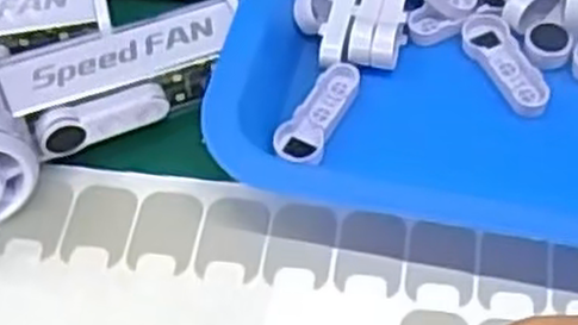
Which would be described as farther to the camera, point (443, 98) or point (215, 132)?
point (443, 98)

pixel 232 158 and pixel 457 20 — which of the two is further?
pixel 457 20

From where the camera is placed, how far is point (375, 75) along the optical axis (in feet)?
1.26

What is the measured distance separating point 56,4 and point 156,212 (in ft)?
0.32

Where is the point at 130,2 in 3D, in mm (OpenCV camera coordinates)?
(-71, -72, 419)

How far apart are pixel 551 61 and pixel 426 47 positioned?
5.2 centimetres

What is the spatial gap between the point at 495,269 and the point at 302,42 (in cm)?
12.5

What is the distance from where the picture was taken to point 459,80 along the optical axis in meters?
0.38

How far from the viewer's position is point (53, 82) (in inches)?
14.02

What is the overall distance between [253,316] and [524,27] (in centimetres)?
16.3

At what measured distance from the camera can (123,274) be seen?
13.92 inches

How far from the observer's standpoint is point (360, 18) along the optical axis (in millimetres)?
380

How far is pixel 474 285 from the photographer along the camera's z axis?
33.8cm

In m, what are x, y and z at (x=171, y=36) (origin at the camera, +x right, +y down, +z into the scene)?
(-0.047, -0.050, 0.369)

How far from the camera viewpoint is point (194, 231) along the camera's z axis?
360mm

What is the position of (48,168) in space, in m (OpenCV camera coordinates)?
(-0.096, 0.002, 0.377)

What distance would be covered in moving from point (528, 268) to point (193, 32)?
0.16 m

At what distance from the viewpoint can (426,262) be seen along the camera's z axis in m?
0.34

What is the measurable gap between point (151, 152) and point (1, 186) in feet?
0.20

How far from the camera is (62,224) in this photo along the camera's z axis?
0.37 metres

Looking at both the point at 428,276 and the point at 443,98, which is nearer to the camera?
the point at 428,276
